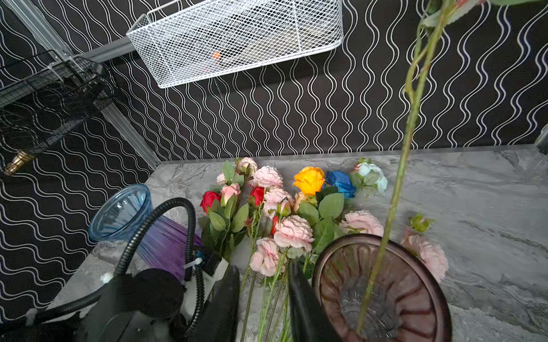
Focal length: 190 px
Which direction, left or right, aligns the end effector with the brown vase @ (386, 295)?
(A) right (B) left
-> A
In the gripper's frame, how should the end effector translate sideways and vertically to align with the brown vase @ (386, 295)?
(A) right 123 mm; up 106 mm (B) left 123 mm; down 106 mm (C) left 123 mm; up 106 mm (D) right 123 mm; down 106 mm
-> D
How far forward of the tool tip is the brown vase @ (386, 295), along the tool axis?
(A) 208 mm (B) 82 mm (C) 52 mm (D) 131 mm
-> C
